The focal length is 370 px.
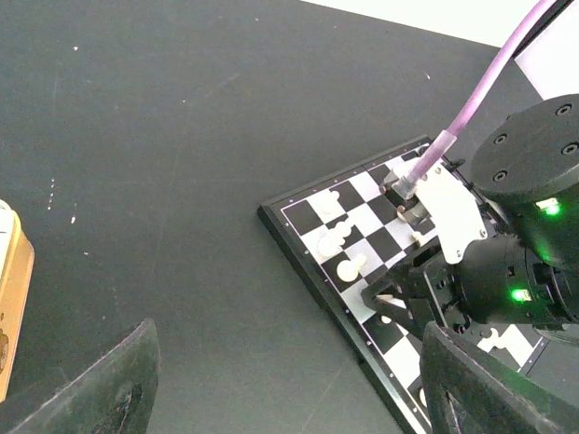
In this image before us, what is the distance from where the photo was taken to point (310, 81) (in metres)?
0.488

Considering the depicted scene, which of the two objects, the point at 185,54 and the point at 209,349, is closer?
the point at 209,349

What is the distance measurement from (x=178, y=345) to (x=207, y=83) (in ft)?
0.950

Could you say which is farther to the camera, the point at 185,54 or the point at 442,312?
the point at 185,54

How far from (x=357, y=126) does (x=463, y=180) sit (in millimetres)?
159

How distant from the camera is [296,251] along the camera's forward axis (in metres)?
0.331

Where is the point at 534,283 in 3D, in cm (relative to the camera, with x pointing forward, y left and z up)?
(20.0, -13.6, -3.7)

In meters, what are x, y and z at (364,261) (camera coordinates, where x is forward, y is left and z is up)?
(0.350, -0.071, -0.042)

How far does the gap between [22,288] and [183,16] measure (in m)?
0.378

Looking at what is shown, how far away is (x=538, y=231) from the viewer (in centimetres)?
15.8

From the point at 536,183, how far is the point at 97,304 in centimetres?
28.0

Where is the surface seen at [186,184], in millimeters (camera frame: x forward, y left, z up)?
(343, 97, 30)

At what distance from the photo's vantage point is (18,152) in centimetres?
30.2

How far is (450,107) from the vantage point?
1.916ft

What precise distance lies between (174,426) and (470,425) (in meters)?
0.229

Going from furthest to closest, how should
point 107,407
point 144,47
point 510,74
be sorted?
point 510,74, point 144,47, point 107,407

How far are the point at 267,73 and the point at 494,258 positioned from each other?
35.6 cm

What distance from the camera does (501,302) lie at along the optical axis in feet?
0.705

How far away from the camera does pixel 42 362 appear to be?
0.781 feet

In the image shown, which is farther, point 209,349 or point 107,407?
point 209,349

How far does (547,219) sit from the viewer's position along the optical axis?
150 millimetres

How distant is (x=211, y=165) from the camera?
0.364 m

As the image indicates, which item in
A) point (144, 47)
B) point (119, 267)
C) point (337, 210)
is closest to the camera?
point (119, 267)
